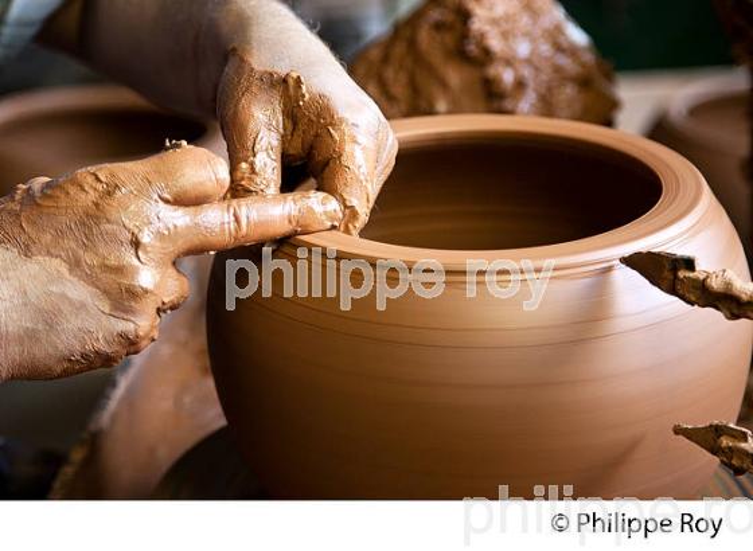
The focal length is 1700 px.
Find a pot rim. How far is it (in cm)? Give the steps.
Pixel: (568, 256)
Endpoints: (285, 243), (709, 191)
Size in pixels = √((709 − 285)² + (243 − 191)²) = 427 px
Physical size ≈ 21.0 cm
Distance = focal length × physical size ÷ size in pixels = 1700 × 21.0 ÷ 427 = 83.6 cm
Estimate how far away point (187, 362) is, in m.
1.122
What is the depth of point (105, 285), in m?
0.759
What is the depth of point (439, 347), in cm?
77.4
